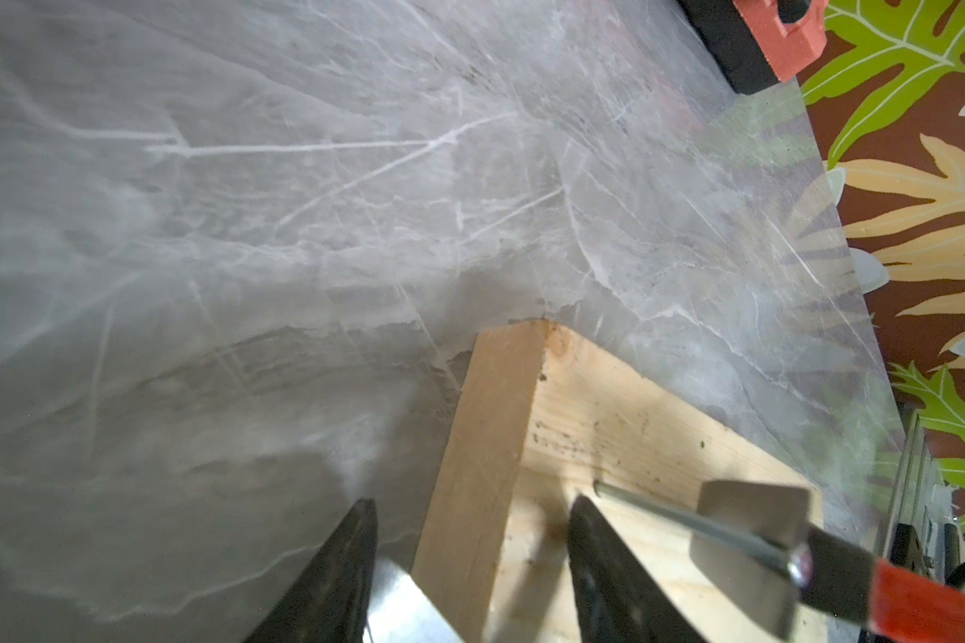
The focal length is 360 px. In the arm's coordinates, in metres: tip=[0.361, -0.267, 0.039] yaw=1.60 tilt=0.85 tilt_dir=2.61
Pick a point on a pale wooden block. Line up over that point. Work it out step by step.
Pale wooden block: at (563, 419)
Where the gripper would land: (470, 521)
Error right in the image ≈ 0.024 m
Error up in the image ≈ 0.023 m
Image right, in the arm's axes = (cos(yaw), sin(yaw)) = (cos(1.60), sin(1.60)) = (-0.029, 1.000)
Image up, in the arm's axes = (-sin(yaw), cos(yaw)) = (-1.000, -0.029)
Move = error right · image right + error up · image up = 0.024 · (-0.029, 1.000) + 0.023 · (-1.000, -0.029) = (-0.024, 0.023) m
Target = tip + move = (0.361, -0.267) + (-0.024, 0.023) = (0.337, -0.244) m
Length of the move = √((-0.024)² + 0.023²) = 0.033 m
Already lined up (within 0.02 m)? 0.033 ≥ 0.02, so no
